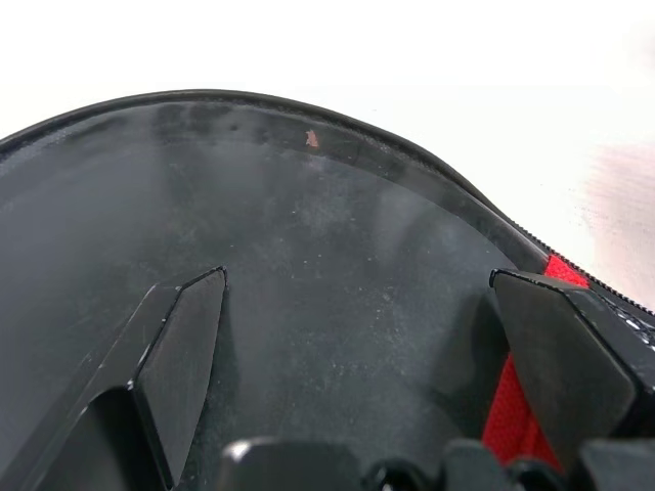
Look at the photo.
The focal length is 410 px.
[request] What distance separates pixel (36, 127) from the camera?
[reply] Approx. 144 mm.
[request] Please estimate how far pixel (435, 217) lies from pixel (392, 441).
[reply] Approx. 67 mm.
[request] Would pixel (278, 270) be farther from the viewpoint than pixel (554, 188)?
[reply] No.
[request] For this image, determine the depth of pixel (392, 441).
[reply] Approx. 88 mm.
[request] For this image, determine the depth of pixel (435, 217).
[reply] Approx. 126 mm.
